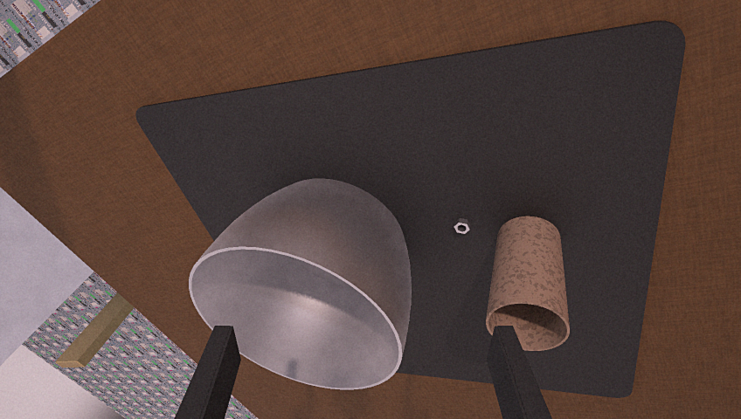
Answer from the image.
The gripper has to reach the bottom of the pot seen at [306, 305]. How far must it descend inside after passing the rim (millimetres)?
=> 86
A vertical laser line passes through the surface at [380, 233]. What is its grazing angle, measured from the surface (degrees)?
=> 12
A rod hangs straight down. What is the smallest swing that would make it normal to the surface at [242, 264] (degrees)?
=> 78
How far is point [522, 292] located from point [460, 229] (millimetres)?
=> 79
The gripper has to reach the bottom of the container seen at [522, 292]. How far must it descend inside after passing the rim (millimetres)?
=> 67
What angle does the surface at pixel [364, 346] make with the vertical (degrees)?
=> 7
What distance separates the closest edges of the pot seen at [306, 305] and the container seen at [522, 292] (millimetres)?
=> 49
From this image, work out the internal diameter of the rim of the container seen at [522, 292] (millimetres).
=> 42
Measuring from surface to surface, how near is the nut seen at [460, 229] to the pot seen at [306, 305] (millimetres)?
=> 37
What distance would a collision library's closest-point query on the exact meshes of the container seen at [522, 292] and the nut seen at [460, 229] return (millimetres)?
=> 20
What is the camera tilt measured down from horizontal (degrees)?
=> 46
